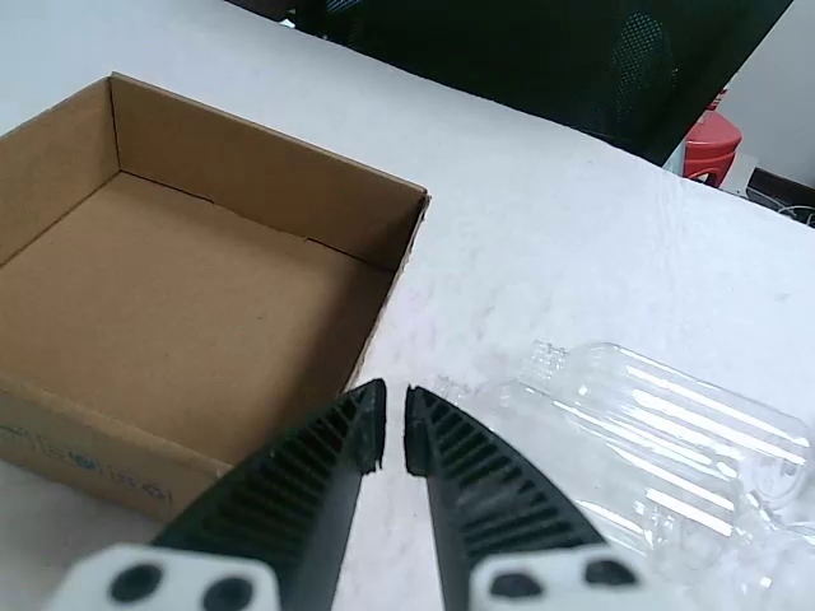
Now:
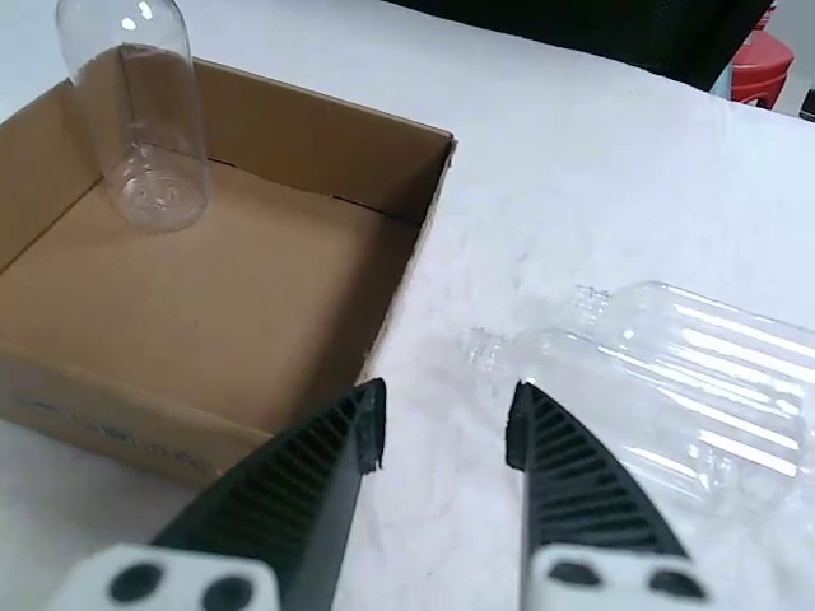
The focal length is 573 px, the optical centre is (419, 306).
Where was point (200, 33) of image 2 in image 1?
[187, 72]
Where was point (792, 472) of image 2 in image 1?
[728, 532]
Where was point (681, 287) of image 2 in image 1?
[633, 348]
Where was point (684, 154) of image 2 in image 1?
[639, 224]
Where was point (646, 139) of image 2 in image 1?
[605, 207]
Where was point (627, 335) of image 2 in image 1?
[581, 392]
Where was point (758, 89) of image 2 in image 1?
[709, 164]
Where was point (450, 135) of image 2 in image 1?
[424, 190]
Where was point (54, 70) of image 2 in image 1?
[35, 90]
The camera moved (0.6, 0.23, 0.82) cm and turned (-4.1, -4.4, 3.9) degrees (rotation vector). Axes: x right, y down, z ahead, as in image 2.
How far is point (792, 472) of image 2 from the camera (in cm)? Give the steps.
Match in image 1: (728, 532)
Lens distortion: small
Corrected for the turn = (728, 532) rotated by (4.1, 4.4, -3.9) degrees = (793, 472)
Parallax in x = 793 - 792 = 1 px, too small to triangulate
Depth ≈ 23.8 cm
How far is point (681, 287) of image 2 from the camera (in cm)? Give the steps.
Match in image 1: (633, 348)
Lens distortion: small
Corrected for the turn = (633, 348) rotated by (4.1, 4.4, -3.9) degrees = (685, 291)
Parallax in x = 685 - 681 = 4 px, too small to triangulate
Depth ≈ 29.7 cm
